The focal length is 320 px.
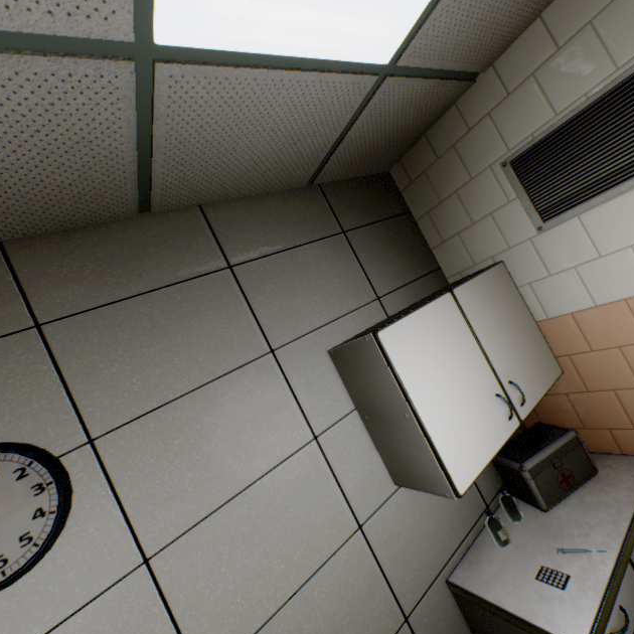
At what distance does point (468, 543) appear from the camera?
1.86 meters

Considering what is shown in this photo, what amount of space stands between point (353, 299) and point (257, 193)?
0.84 m

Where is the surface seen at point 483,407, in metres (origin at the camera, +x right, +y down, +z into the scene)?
(0.82, 0.45, 1.59)

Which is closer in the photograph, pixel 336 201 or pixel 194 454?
pixel 194 454

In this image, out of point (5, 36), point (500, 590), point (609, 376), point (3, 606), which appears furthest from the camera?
point (609, 376)

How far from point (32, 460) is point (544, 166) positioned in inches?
103

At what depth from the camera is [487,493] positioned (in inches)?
79.9

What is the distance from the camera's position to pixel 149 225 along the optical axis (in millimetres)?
1542

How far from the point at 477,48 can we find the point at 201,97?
54.2 inches

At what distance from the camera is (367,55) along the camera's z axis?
1.27 m

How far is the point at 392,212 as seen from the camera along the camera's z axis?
238 cm

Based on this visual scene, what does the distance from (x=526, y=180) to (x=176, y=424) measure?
2.21 meters

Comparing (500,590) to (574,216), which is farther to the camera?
(574,216)

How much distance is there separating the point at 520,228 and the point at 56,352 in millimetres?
2431

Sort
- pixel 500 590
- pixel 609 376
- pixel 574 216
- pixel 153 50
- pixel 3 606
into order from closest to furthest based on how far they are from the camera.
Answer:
pixel 153 50 → pixel 3 606 → pixel 500 590 → pixel 574 216 → pixel 609 376

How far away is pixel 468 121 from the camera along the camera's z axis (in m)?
1.95

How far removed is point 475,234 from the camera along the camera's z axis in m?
2.16

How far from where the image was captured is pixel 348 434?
5.61 feet

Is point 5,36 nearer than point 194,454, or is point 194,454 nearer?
point 5,36

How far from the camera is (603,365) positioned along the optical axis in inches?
73.4

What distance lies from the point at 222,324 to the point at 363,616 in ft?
4.94

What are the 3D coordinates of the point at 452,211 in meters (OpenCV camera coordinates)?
(0.93, -0.73, 2.23)

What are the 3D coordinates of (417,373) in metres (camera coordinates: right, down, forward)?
(0.45, 0.26, 1.46)
